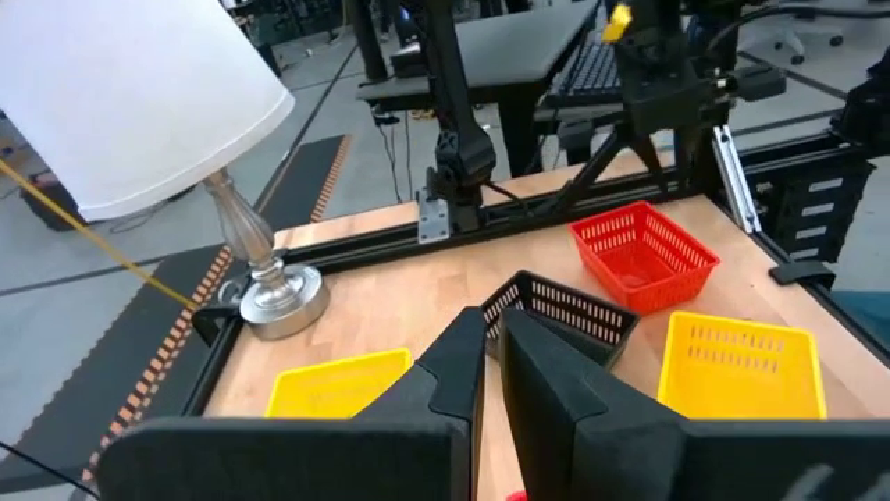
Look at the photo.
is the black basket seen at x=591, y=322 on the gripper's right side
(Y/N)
Y
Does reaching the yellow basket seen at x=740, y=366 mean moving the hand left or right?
right
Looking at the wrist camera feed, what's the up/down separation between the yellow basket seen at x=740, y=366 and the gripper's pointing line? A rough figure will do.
down: 0.19 meters
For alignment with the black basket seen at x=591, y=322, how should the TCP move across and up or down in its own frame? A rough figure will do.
right: 0.15 meters, down: 0.18 meters
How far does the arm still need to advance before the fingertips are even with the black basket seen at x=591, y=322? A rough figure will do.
0.34 meters
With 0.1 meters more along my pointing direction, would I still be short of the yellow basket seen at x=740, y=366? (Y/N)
Y
